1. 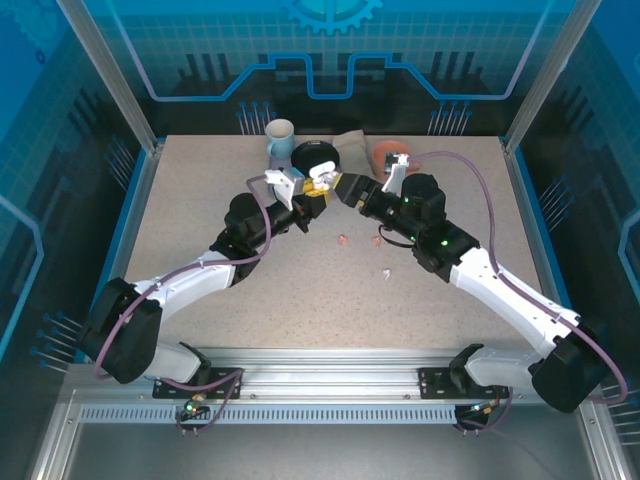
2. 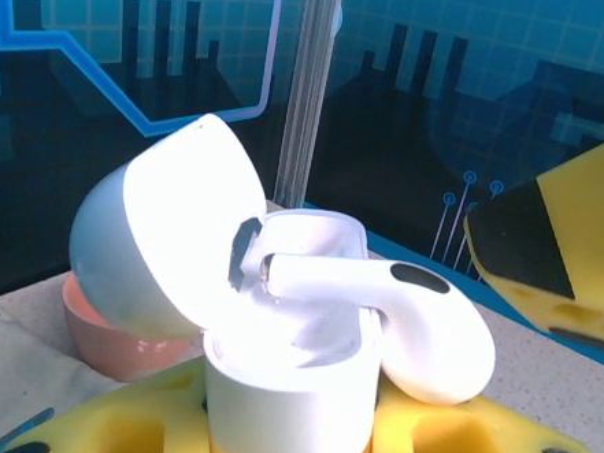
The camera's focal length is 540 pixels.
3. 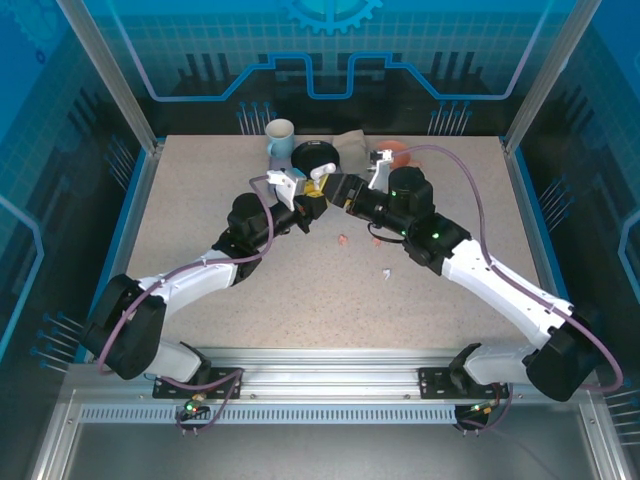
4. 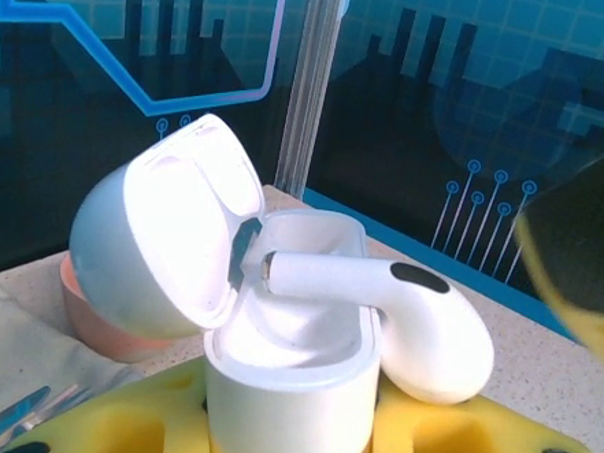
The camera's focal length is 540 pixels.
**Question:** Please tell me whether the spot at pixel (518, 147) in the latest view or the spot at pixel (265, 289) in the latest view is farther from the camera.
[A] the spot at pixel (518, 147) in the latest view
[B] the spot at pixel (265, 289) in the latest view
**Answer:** A

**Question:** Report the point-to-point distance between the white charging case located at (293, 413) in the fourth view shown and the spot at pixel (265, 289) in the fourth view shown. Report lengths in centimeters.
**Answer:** 2.2 cm

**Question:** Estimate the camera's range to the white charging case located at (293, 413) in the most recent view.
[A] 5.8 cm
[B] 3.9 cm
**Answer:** A

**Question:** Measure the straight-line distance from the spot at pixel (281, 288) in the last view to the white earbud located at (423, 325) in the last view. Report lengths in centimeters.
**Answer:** 1.9 cm

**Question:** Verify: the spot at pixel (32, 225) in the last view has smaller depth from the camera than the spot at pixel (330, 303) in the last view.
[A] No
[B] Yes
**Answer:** A

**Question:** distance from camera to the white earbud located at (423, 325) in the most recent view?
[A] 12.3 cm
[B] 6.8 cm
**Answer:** B

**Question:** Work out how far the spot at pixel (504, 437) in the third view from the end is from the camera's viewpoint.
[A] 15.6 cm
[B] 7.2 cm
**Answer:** B

